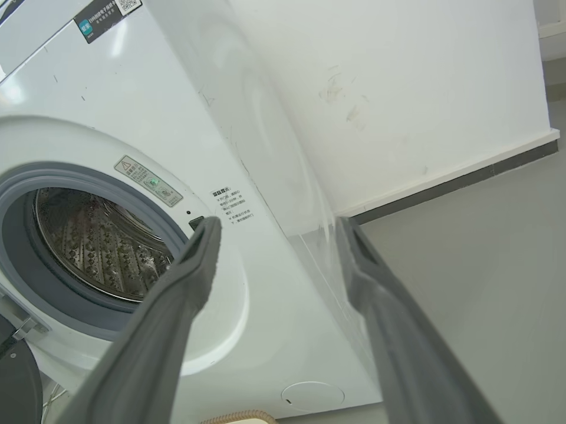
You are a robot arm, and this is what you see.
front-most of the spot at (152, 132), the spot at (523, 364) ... spot at (152, 132)
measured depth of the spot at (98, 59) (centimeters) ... 26
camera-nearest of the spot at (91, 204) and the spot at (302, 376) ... spot at (302, 376)
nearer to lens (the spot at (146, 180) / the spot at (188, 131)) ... spot at (188, 131)
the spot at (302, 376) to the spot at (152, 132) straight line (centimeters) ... 46
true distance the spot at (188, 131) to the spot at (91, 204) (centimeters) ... 61
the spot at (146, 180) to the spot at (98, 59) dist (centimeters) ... 14
